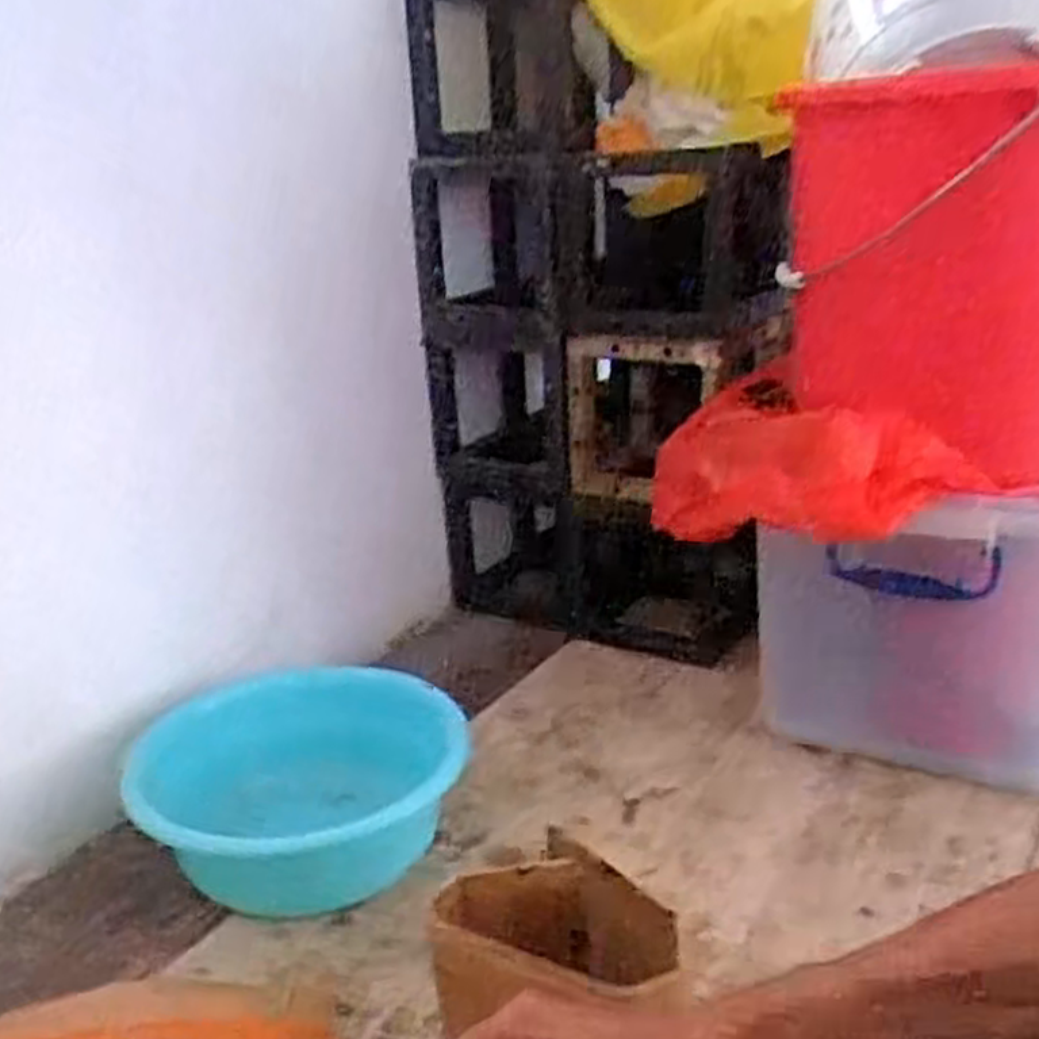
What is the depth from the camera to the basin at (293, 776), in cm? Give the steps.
Edge pixels: (118, 783), (457, 783)
Physical size across the view ~ 32.5 cm
Size in pixels = 457 - 118 = 339 px
Focal length ~ 1090 px
Depth = focal length * physical size / size in pixels = 1090 * 32.5 / 339 = 104.5 cm
